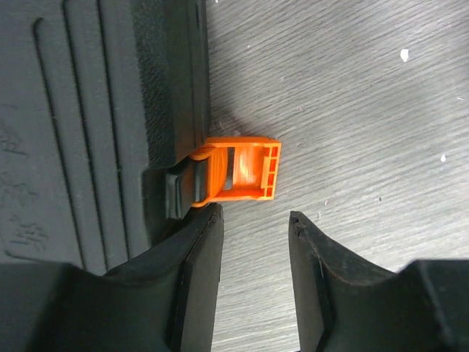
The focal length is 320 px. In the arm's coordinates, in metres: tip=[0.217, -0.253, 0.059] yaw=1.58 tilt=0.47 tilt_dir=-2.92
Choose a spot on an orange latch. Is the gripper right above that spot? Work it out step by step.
Orange latch: pixel (244, 157)
Where the gripper would land: (262, 182)
Gap right in the image ≈ -0.011 m
Gap up in the image ≈ 0.014 m
Image right, in the arm's axes = (cos(yaw), sin(yaw)) = (cos(1.58), sin(1.58)) = (-0.009, 1.000)
Image up, in the arm's axes = (-sin(yaw), cos(yaw)) = (-1.000, -0.009)
Move = gap right × image right + gap up × image up = -0.011 × (-0.009, 1.000) + 0.014 × (-1.000, -0.009) = (-0.014, -0.011) m
New position = tip + move = (0.217, -0.253) + (-0.014, -0.011) = (0.203, -0.264) m
Distance to move = √((-0.014)² + (-0.011)²) = 0.018 m
Lined up (within 0.02 m)? 0.018 < 0.02, so yes
